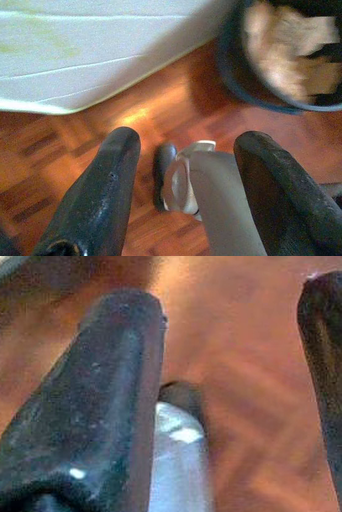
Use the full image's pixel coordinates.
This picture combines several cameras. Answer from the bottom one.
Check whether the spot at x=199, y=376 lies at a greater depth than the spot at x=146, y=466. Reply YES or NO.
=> YES.
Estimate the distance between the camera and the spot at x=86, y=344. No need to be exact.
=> Approximately 0.07 metres.
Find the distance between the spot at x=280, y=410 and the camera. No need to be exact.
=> Approximately 0.63 metres.
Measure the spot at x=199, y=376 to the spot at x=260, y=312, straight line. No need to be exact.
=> Approximately 0.12 metres.
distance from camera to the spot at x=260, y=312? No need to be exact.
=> Approximately 0.62 metres.
